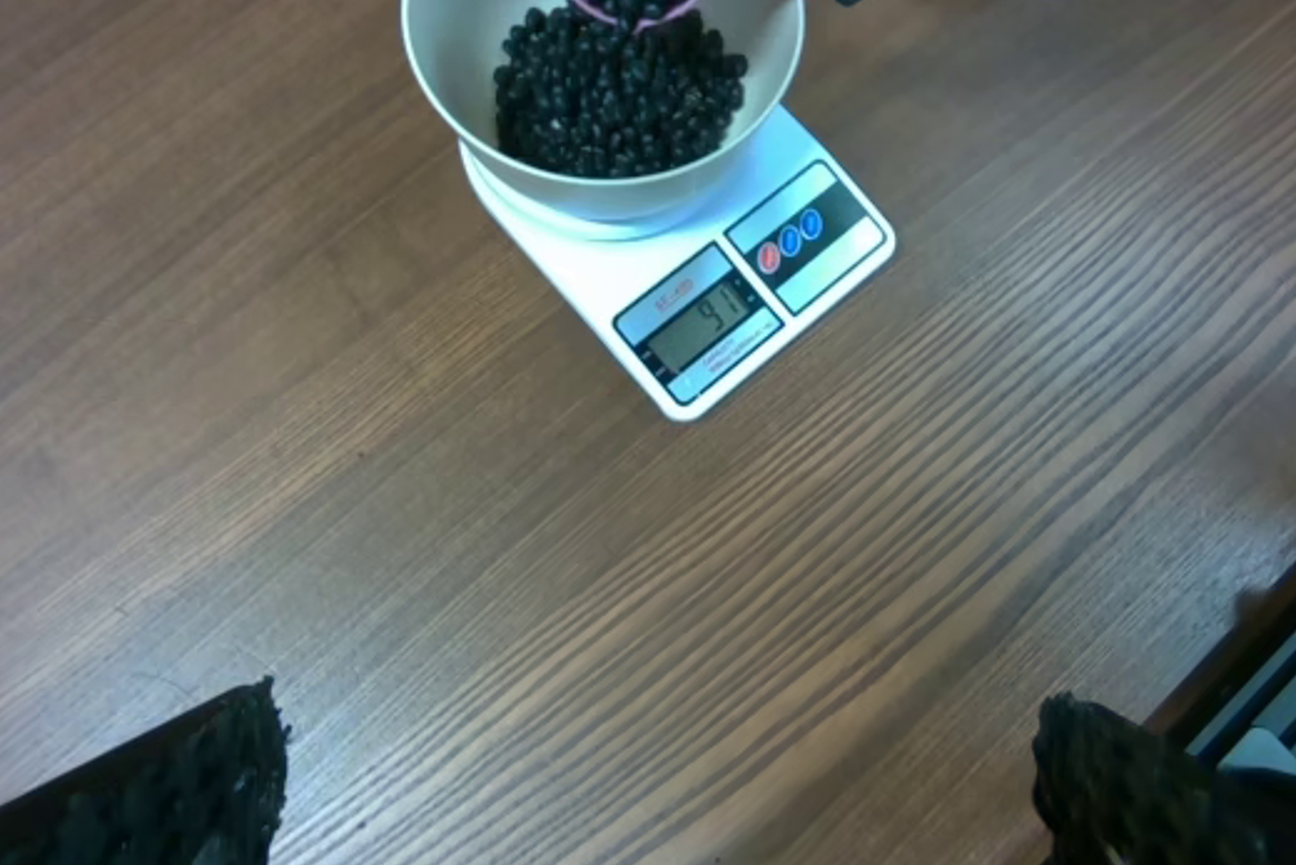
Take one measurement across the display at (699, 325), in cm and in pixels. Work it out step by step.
Actual size ≈ 5.0 cm
Opposite edges: (661, 358), (738, 294)
Size in the image = √((738 - 661)² + (358 - 294)²) = 100 px
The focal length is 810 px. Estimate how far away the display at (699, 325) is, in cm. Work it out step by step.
Depth = focal length × actual size / size in the image = 810 × 5.0 / 100 = 40.5 cm
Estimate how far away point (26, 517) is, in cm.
38.0
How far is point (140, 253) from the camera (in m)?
0.408
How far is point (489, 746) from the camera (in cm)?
36.8
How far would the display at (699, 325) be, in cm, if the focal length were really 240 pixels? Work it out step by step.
Depth = focal length × actual size / size in the image = 240 × 5.0 / 100 = 12.0 cm
